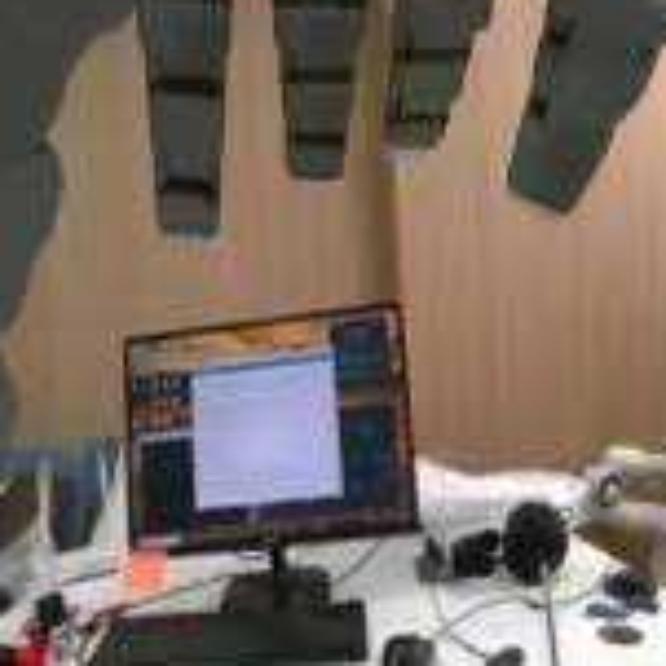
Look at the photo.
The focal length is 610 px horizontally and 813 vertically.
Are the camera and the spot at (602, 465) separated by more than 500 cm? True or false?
false
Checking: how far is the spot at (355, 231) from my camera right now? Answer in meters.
~2.792 m
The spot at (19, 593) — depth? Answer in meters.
~1.048 m
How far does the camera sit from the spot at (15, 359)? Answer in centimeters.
~254.2 cm
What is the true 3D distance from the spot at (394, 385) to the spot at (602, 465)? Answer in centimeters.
~182.4 cm
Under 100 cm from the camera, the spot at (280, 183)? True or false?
false
